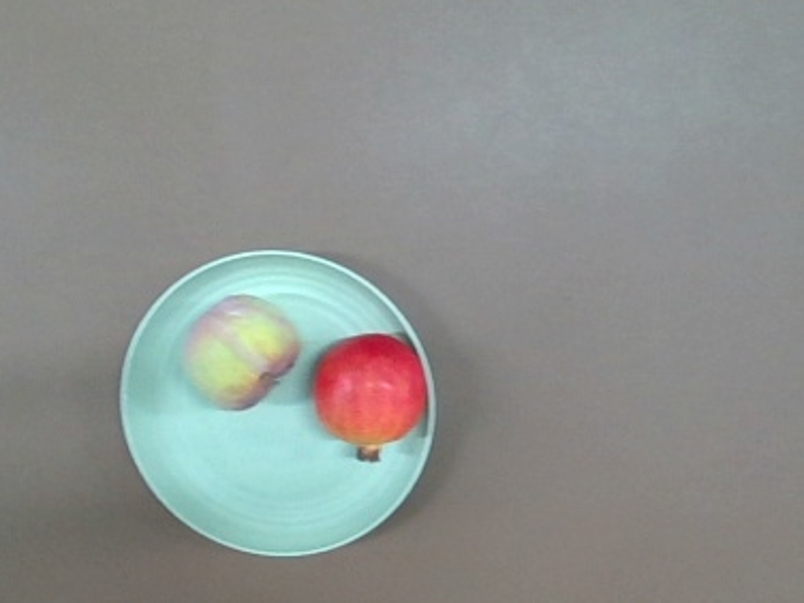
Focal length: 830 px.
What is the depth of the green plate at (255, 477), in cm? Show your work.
Actual size ≈ 22.3 cm
Edges: (276, 251), (276, 554)
Size in the image = 554 − 251 = 303 px
Distance from the camera = focal length × actual size / size in the image = 830 × 22.3 / 303 = 61.1 cm
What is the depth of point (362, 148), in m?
0.570
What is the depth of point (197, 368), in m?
0.543
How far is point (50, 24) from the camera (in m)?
0.557
